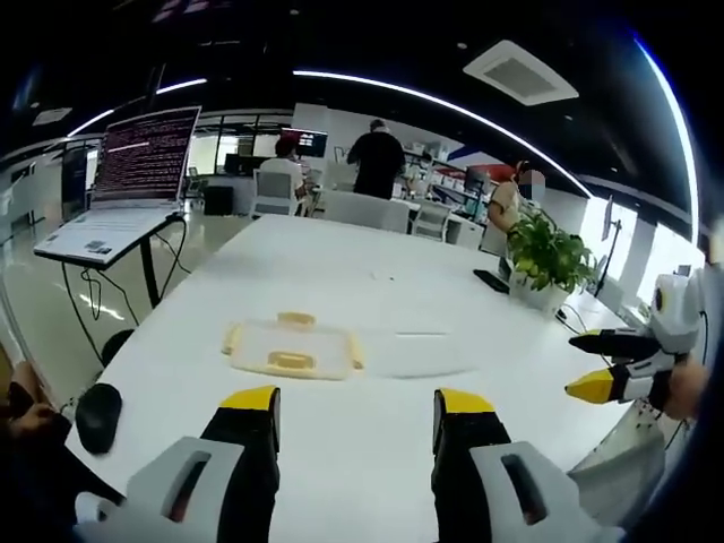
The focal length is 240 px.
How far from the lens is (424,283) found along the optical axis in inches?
26.11

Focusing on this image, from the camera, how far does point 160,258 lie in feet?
6.711

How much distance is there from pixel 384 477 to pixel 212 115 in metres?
6.307

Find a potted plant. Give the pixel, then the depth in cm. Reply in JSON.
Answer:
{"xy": [550, 256], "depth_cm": 60.2}

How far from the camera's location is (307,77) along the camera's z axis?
3.406 meters

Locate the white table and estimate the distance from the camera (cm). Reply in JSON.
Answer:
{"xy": [339, 272], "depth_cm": 62.0}

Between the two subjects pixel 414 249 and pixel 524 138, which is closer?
pixel 414 249

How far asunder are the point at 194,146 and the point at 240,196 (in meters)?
2.029

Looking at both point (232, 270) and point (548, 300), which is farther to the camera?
point (548, 300)

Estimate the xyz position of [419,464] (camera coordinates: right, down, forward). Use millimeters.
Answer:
(67, 203, 199)

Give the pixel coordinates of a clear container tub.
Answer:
(412,353)

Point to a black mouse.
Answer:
(96,413)

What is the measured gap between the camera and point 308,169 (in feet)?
10.810

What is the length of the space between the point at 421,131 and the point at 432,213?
10.716 feet

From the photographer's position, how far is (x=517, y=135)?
3262 millimetres

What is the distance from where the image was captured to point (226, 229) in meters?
3.227

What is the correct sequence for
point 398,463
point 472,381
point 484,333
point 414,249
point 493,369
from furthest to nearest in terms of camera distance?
point 414,249 > point 484,333 > point 493,369 > point 472,381 > point 398,463

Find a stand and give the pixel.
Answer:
(149, 272)

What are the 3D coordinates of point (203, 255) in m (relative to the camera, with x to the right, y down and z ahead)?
(-1.753, -0.282, 2.293)

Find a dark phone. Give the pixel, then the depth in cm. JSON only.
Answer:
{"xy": [489, 282], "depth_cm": 78.0}

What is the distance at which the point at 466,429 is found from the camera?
69 mm

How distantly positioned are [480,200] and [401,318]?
461.0 cm

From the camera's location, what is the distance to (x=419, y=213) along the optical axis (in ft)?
10.121
